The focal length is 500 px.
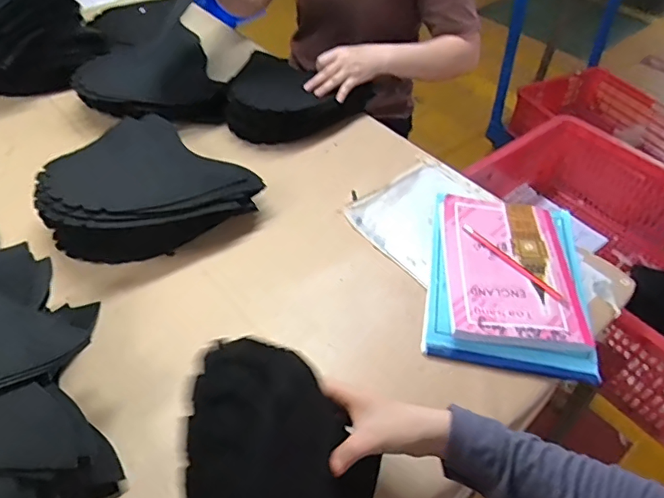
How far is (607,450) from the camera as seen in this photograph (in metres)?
1.370

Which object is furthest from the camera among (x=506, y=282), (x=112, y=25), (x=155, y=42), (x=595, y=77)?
(x=595, y=77)

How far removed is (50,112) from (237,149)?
0.375 m

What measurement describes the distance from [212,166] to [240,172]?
4.5 cm

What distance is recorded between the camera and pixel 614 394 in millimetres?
866

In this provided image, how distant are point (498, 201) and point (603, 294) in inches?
7.94

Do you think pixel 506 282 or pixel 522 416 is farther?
pixel 506 282

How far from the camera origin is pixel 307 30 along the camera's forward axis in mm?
1099

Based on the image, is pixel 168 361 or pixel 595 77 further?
pixel 595 77

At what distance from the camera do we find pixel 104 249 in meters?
0.713

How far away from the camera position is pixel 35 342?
1.622 ft

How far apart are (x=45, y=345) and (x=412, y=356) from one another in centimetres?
41.3

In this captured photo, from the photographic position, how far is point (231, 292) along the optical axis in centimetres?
67.5

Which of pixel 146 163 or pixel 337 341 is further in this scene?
pixel 146 163

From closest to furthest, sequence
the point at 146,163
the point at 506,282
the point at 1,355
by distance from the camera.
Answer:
the point at 1,355
the point at 506,282
the point at 146,163

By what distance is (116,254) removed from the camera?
71.5 centimetres

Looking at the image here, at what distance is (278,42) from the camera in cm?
183.6

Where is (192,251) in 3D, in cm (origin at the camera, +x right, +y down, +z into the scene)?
(-20.5, 0.4, 72.4)

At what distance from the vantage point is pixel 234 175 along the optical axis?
75.1 centimetres

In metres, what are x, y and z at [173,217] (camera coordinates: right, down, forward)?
(-0.219, -0.044, 0.683)

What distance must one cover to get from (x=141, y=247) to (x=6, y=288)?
0.218m

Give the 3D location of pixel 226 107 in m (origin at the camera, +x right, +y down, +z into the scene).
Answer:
(-0.188, -0.251, 0.880)

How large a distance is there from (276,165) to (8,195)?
426 millimetres
